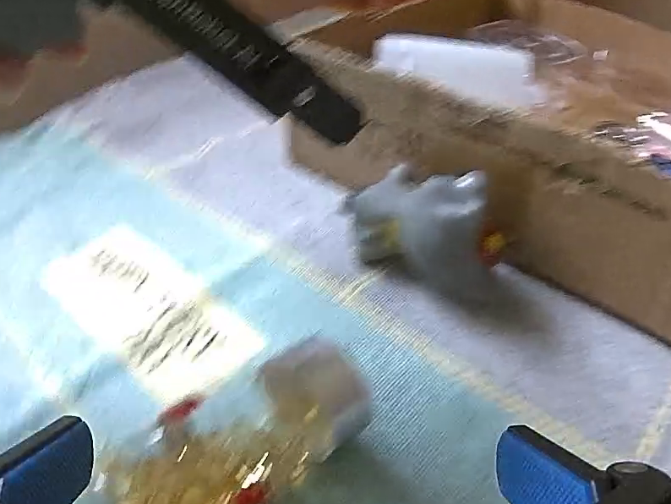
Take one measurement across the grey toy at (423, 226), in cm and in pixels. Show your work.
True size ≈ 4.4 cm
Opposite edges: (419, 279), (427, 178)
Size in the image = sqrt((427 - 419)^2 + (279 - 178)^2) = 101 px
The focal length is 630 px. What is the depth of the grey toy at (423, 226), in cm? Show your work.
Distance from the camera = focal length * true size / size in the image = 630 * 4.4 / 101 = 27.4 cm
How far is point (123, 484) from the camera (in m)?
0.201
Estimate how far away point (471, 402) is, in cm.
24.4
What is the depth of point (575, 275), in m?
0.271
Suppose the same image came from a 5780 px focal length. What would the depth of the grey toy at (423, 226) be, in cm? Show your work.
Distance from the camera = focal length * true size / size in the image = 5780 * 4.4 / 101 = 251.8 cm
